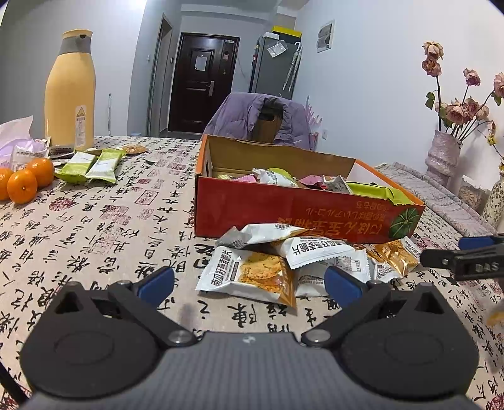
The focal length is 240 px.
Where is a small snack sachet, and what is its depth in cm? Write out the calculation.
Position in the image: (237, 272)
Endpoints: (205, 267), (293, 282)
Span in pixels = sqrt((293 - 205)**2 + (282 - 267)**2) = 89 px
Physical span ~ 7.8 cm
Depth = focal length * physical span / span in pixels = 240 * 7.8 / 89 = 21.0 cm
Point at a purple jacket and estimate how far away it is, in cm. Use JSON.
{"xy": [235, 118], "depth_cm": 117.3}
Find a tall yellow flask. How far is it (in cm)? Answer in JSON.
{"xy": [71, 87], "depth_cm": 35.6}
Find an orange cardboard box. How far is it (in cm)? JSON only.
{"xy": [224, 204], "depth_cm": 23.6}
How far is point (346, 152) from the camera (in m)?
1.606
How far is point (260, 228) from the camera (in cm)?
20.9
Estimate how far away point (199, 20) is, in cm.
344.9
